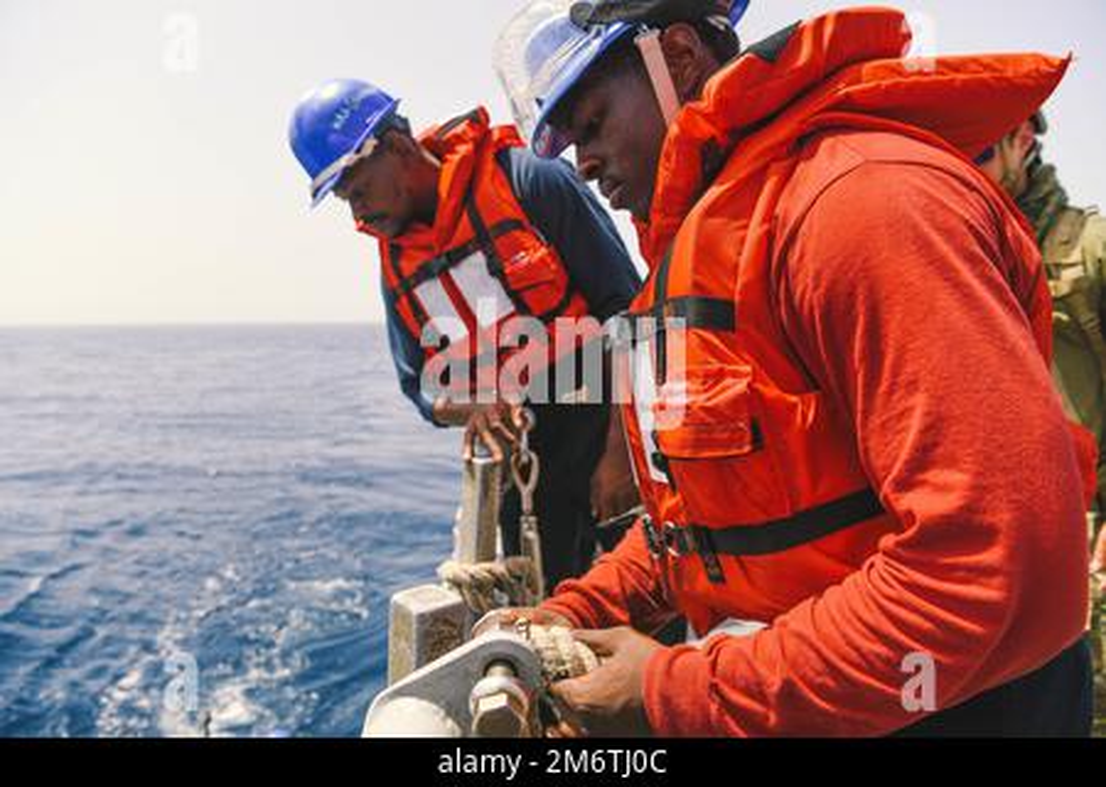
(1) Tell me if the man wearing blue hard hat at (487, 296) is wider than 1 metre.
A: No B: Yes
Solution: A
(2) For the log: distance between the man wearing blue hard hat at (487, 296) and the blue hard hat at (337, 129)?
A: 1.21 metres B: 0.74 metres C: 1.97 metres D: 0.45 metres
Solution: D
